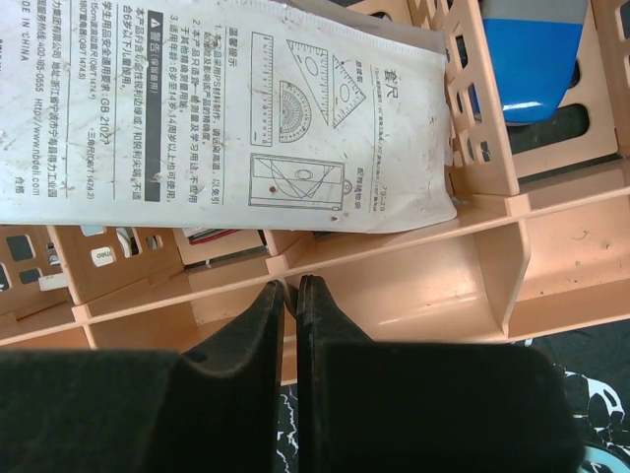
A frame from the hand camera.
Looking at this photo, is the spot at pixel [140, 195] or the spot at pixel [326, 25] farther from where the picture was taken?
The spot at pixel [326, 25]
Looking at this photo, is the spot at pixel [123, 147] or the spot at pixel [390, 262] farther from where the picture was taken?
The spot at pixel [390, 262]
Could you estimate how far the spot at pixel [185, 212] is from the camera? Roughly is fine.
About 113 millimetres
Say how far the spot at pixel [123, 147] is from the spot at pixel [390, 262]. Roughly is fine.
About 135 millimetres
